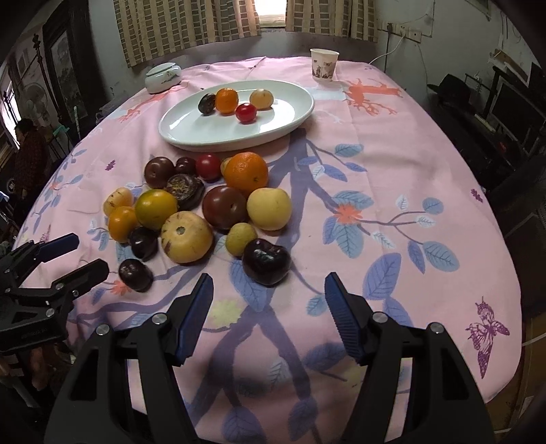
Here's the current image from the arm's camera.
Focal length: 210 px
Quick check: width of the glossy dark plum @ (266,261)? A rough figure will do.
4 cm
Which of the paper cup or the white oval plate is the shorter distance from the camera?
The white oval plate
how far is it the lidded ceramic jar @ (163,79) to the white oval plate @ (205,145)
A rough figure will do.
53 cm
Between the lidded ceramic jar and the glossy dark plum @ (266,261), which is at greater depth?
The lidded ceramic jar
Guess how far the small dark plum @ (135,275) is from the lens. A rough figure will do.
15 cm
